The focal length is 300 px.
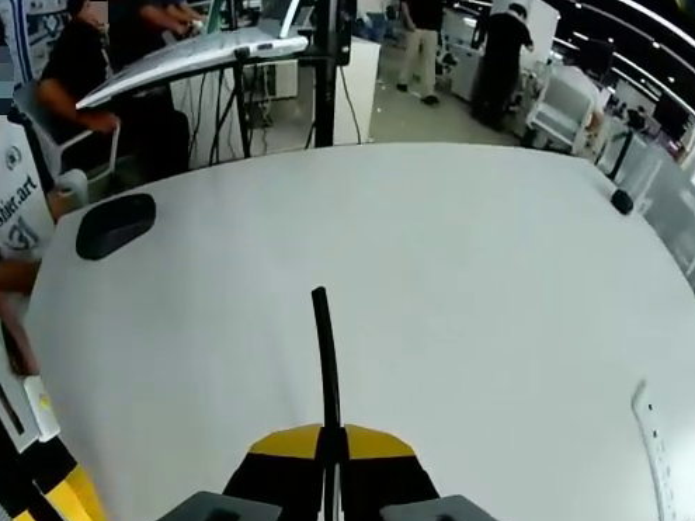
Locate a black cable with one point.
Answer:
[322, 354]

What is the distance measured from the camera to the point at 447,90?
3.545 m

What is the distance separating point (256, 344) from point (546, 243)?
1.131ft

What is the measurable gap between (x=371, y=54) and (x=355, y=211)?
1620 mm

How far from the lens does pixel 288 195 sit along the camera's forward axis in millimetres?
302

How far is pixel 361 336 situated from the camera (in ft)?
0.677

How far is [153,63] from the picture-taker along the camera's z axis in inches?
9.54

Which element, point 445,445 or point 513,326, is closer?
point 445,445

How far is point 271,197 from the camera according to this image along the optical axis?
0.300 m

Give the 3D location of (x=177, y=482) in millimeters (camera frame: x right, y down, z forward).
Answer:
(-100, 133, 119)

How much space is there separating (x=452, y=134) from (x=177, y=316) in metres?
2.836

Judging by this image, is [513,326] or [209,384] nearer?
[209,384]

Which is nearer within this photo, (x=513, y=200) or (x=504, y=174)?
(x=513, y=200)

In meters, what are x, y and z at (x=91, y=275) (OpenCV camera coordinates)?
(-0.242, 0.010, 0.207)

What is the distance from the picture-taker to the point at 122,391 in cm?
14.9

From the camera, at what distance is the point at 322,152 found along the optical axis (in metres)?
0.374

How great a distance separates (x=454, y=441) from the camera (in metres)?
0.160

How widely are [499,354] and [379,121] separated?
8.427 feet
